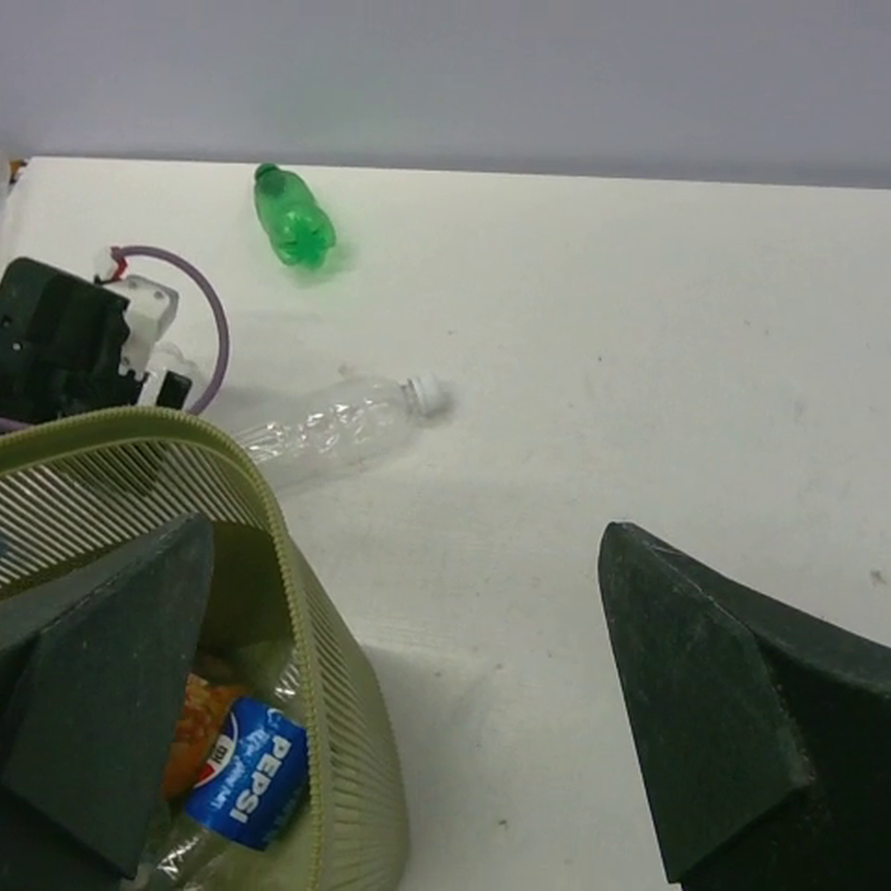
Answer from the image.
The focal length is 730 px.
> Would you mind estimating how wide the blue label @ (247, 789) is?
6.2 centimetres.
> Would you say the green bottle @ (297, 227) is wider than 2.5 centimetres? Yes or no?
Yes.
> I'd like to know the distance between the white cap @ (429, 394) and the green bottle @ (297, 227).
21.2 centimetres.
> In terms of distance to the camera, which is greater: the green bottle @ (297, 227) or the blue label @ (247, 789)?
The green bottle.
